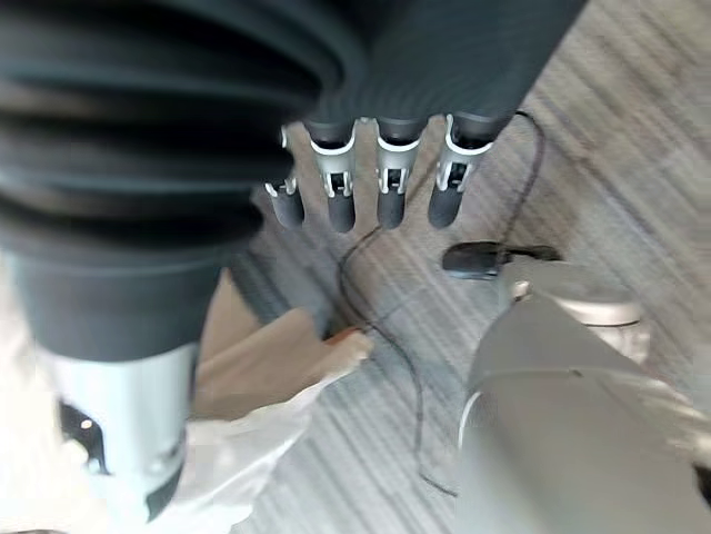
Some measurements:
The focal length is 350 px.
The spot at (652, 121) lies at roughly 55.9 centimetres from the camera.
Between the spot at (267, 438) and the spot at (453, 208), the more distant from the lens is the spot at (267, 438).
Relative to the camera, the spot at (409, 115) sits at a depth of 8.7 centimetres.
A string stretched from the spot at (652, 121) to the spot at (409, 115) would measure 71.2 centimetres.
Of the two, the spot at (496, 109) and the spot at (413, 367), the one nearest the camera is the spot at (496, 109).
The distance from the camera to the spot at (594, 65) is 57.7 centimetres.
